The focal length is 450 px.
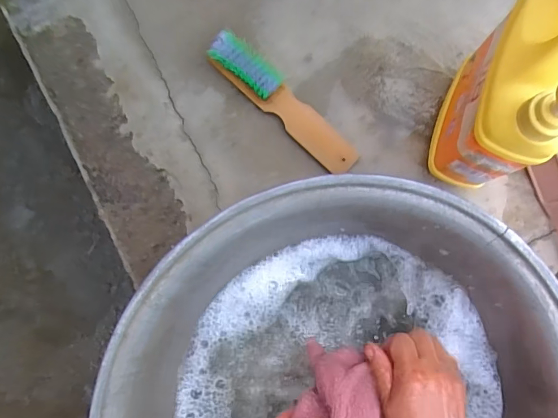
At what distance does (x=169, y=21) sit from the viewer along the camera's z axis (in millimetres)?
548

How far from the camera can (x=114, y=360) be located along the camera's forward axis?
14.34 inches

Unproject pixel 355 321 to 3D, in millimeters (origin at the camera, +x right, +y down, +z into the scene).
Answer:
(82, 121, 473)

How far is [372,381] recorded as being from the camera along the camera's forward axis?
407mm

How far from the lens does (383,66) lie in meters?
0.519

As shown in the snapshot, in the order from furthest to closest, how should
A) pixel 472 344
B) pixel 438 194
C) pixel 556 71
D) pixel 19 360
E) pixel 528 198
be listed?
pixel 19 360 > pixel 528 198 > pixel 472 344 > pixel 438 194 > pixel 556 71

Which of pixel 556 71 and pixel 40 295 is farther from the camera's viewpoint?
pixel 40 295

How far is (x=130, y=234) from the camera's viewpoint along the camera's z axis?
0.517 meters

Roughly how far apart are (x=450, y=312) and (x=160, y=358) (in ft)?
0.925

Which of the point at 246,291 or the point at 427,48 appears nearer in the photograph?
the point at 246,291

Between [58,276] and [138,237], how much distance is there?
18.59 inches

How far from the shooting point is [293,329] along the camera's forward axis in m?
0.468

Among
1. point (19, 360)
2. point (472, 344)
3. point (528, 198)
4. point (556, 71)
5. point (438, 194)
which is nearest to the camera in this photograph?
point (556, 71)

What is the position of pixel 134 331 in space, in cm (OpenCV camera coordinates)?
(-11.7, 10.0, 36.9)

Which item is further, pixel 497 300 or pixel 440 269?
pixel 440 269

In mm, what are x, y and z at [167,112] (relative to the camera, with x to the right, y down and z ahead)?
(-130, -113, 528)

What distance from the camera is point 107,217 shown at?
20.41 inches

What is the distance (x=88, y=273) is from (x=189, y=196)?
1.650 feet

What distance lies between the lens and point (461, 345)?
17.26 inches

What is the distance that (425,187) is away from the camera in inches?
14.50

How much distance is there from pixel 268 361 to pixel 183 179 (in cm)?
22.3

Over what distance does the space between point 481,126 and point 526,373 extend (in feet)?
0.763

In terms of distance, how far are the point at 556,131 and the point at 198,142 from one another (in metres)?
0.366
